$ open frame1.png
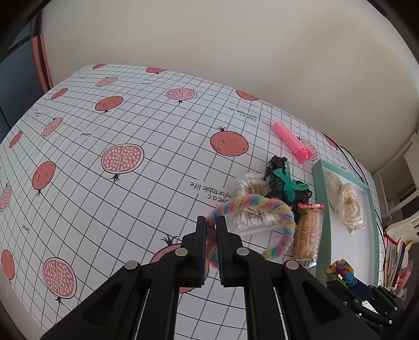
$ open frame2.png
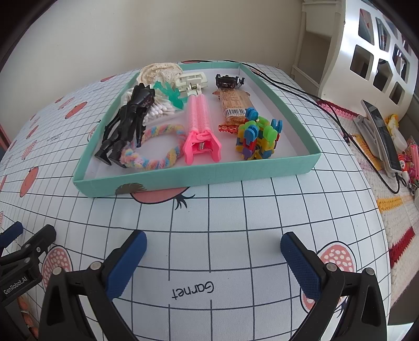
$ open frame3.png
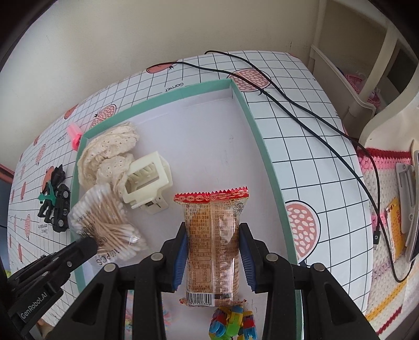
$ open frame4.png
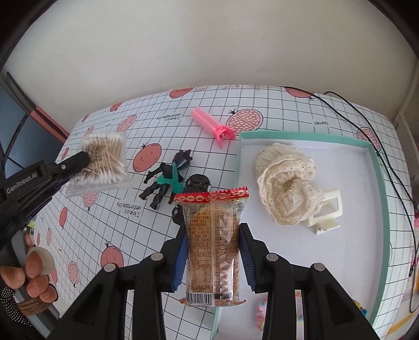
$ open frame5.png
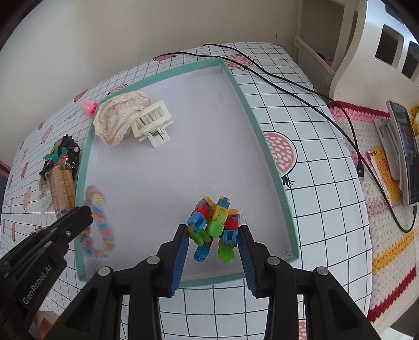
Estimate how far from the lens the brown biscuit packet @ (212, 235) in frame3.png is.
11.2 cm
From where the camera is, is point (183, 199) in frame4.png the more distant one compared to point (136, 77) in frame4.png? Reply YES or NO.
NO
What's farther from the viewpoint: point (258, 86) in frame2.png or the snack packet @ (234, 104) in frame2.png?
Point (258, 86) in frame2.png
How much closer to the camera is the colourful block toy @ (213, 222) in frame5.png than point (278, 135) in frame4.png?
11.1 cm
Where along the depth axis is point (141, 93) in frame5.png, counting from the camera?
21.3 cm
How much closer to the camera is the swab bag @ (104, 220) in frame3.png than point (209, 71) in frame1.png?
32.4 cm
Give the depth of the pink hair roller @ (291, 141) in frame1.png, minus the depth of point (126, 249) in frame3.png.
16.1 cm
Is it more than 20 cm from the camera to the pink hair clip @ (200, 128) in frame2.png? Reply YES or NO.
NO
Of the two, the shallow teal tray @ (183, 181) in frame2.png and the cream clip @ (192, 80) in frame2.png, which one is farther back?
The cream clip
